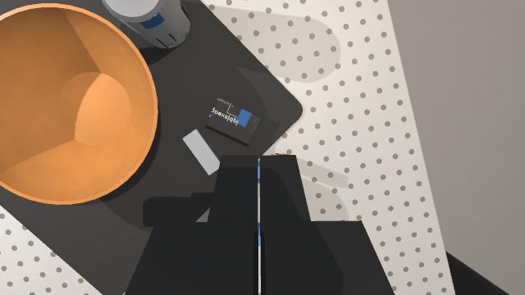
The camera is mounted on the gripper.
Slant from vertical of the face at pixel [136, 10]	90°
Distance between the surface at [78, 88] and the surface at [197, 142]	6.8in
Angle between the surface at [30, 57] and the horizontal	53°
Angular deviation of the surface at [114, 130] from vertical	90°
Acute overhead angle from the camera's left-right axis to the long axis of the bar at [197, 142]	55°
